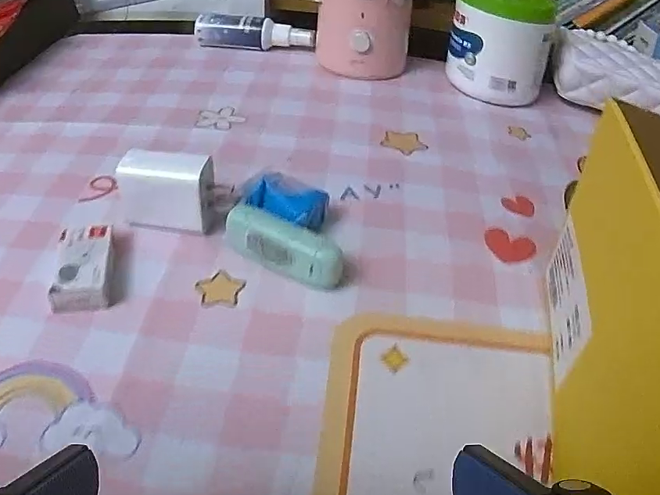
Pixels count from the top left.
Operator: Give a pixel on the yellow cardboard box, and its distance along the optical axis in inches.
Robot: x=637, y=332, 6.9 in
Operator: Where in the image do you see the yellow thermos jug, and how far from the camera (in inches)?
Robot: I can't find the yellow thermos jug in this picture.
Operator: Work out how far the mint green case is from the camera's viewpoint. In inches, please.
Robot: around 11.9 in
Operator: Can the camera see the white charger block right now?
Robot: yep
